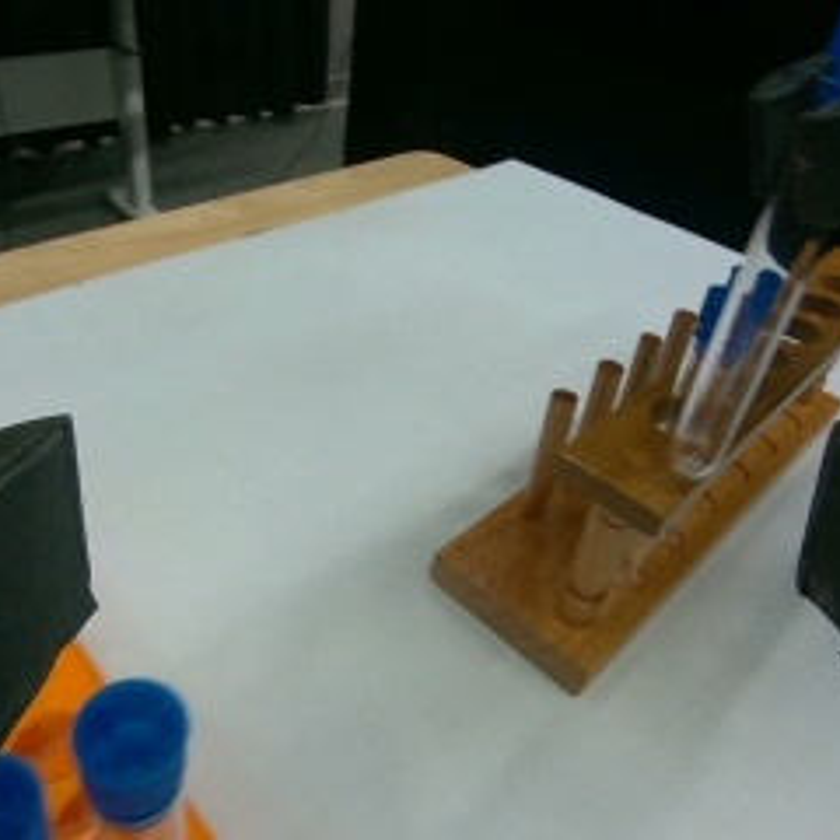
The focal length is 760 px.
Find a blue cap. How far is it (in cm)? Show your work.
Position in the image: (131, 726)
Endpoints: (75, 752), (183, 752)
Apparent size = 183 - 75 = 108 px
Actual size ≈ 1.5 cm
Depth = focal length × actual size / apparent size = 760 × 1.5 / 108 = 10.6 cm
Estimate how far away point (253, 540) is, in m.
0.29
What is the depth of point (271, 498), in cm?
31.3
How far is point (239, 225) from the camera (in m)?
0.56
